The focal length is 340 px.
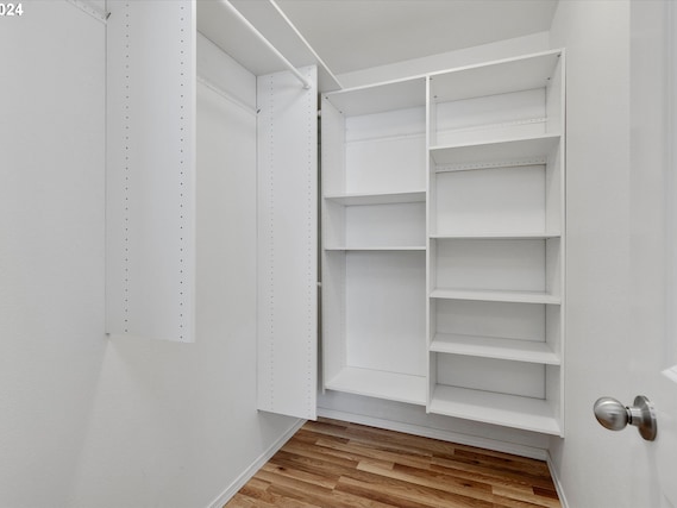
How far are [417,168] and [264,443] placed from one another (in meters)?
1.99

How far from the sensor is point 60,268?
104cm

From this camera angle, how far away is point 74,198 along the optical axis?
42.2 inches

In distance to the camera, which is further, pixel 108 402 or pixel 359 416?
pixel 359 416

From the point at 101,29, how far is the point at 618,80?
65.6 inches

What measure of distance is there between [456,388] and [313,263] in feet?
4.14

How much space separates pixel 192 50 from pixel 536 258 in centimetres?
201

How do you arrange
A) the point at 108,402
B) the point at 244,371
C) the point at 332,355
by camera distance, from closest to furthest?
the point at 108,402 → the point at 244,371 → the point at 332,355

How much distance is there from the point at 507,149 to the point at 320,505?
211 cm

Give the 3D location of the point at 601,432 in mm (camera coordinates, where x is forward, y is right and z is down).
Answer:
(1144, 923, 625)

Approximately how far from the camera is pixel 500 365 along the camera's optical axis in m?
2.09

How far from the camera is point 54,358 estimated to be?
3.35 feet

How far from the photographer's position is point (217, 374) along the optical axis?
167 cm

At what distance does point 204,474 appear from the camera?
1.60m

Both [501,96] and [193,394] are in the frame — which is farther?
[501,96]

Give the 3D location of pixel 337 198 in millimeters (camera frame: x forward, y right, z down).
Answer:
(2148, -3, -357)

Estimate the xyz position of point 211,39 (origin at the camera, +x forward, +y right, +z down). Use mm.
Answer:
(1614, -599, -1015)

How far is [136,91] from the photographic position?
1.11 m

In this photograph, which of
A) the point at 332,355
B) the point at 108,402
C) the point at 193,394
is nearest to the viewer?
the point at 108,402

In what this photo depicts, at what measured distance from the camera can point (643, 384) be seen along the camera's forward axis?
0.53 meters

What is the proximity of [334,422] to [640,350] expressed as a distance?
2.27 m

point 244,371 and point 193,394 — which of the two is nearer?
point 193,394

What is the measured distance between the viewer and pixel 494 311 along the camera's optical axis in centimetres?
209
